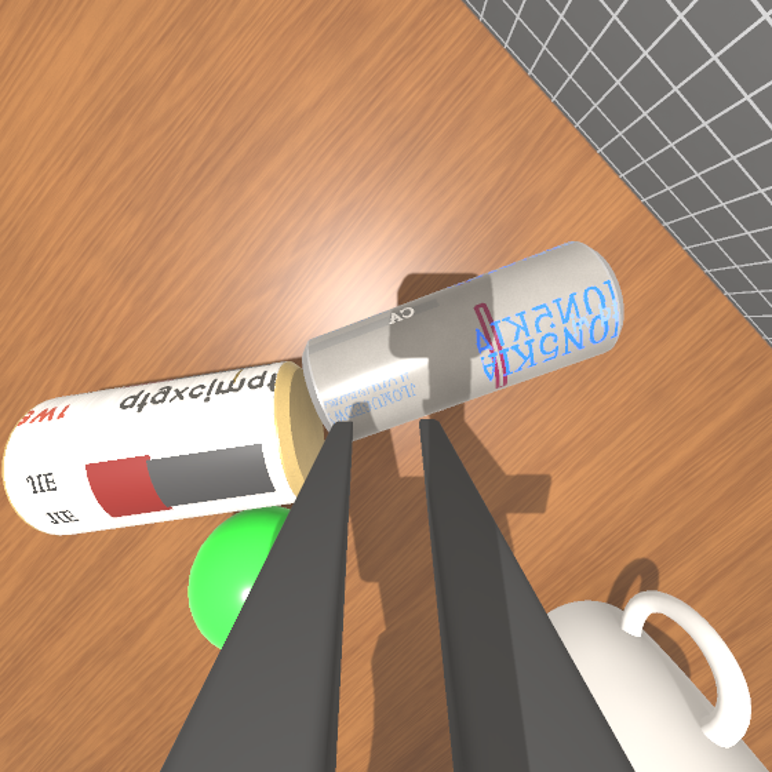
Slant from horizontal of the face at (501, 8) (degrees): 90
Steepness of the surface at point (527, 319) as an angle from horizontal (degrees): 7
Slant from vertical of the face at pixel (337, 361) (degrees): 59
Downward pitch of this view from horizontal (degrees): 80
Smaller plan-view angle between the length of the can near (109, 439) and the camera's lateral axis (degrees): 9
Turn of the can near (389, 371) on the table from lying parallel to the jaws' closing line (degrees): 19
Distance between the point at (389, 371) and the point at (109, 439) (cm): 11.6
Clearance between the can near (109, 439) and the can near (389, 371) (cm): 0.5
